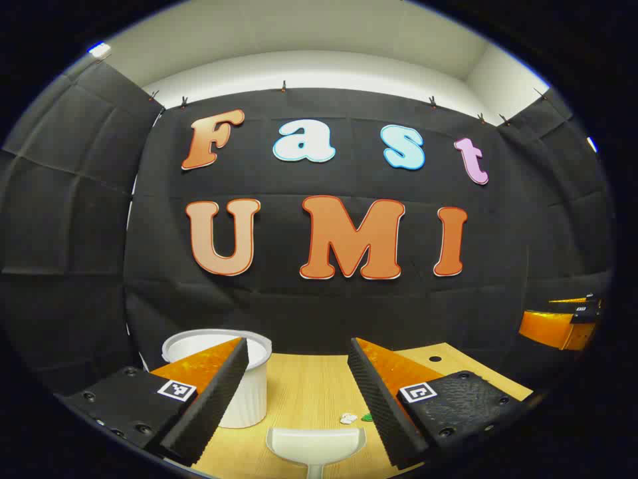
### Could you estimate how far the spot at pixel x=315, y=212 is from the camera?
20.6 in from the camera.

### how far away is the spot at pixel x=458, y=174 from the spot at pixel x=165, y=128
It comes to 41.2 in.

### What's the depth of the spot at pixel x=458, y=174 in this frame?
About 22.0 in.

